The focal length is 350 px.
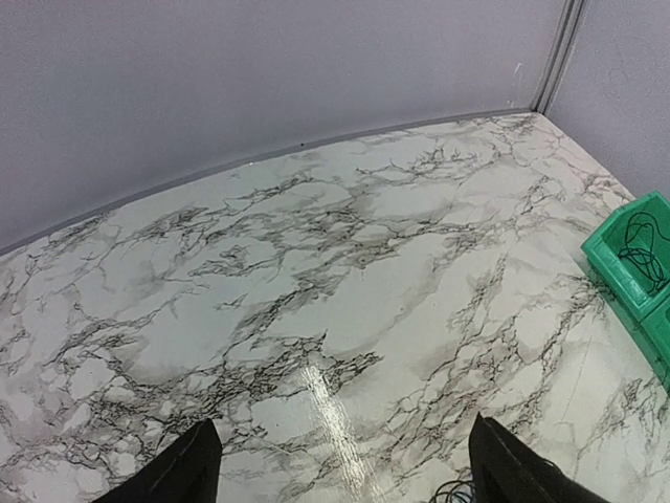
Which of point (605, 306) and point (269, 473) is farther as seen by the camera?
point (605, 306)

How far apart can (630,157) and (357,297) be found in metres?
0.603

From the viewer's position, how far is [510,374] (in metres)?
0.298

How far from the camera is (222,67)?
0.382 meters

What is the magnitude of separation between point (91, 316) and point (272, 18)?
406mm

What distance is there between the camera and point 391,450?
260 millimetres

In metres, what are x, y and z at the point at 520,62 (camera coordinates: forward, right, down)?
(0.552, 0.347, -0.380)

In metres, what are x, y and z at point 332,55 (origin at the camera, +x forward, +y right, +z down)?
(0.428, -0.012, -0.277)

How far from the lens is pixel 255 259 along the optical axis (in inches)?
14.75

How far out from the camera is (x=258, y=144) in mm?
493

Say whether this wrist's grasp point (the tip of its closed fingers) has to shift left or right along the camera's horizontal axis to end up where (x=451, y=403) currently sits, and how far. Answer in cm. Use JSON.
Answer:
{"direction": "right", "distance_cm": 9.6}

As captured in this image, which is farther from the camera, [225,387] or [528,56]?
[528,56]

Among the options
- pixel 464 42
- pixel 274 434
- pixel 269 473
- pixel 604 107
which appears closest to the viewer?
pixel 269 473

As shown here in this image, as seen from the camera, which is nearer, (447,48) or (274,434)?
(274,434)

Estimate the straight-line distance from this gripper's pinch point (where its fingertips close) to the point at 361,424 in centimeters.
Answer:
19.9

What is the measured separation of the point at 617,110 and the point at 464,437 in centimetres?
65.0

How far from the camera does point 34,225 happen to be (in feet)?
1.303

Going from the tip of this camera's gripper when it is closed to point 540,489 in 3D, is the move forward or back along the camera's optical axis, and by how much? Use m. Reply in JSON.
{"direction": "back", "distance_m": 0.039}

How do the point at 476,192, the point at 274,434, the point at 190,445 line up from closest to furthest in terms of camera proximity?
the point at 190,445, the point at 274,434, the point at 476,192

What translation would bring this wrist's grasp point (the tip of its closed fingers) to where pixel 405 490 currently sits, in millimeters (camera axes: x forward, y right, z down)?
(145, 50, 132)

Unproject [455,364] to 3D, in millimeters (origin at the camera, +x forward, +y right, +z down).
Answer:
(307, 106, 97)

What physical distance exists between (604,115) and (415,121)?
1.302ft

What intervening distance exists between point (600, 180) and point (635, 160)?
0.381 feet

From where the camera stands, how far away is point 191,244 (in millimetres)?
385

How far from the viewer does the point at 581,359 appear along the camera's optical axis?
0.996 ft

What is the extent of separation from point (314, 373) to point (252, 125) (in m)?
0.347

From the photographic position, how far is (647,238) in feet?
1.290
